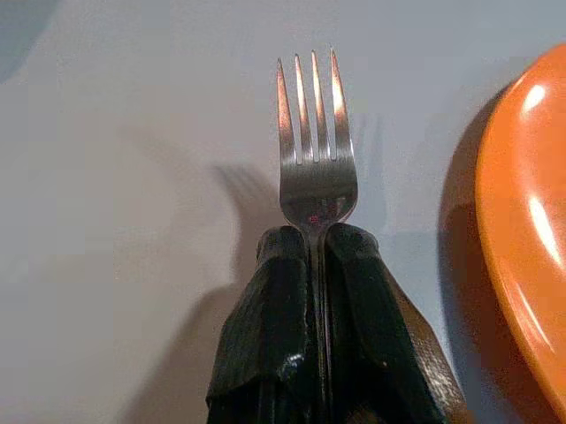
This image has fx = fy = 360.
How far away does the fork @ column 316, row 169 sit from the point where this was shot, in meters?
About 0.119m
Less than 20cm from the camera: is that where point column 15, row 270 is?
Yes
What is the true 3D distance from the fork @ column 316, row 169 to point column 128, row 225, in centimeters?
About 7.9cm
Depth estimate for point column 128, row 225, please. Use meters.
About 0.143m
